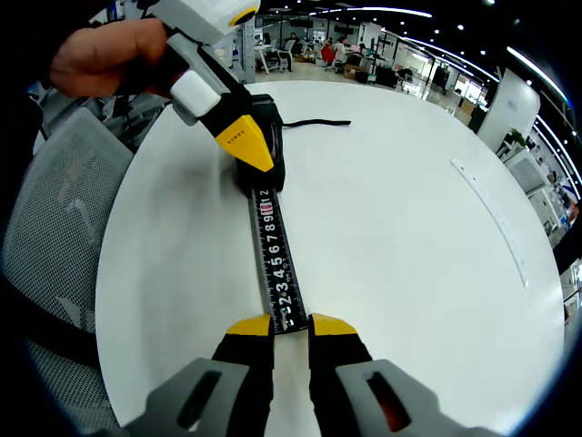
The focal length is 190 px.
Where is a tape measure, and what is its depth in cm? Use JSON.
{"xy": [284, 300], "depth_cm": 11.6}
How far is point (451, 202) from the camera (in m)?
0.206
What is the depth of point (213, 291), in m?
0.132
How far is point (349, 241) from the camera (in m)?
0.163
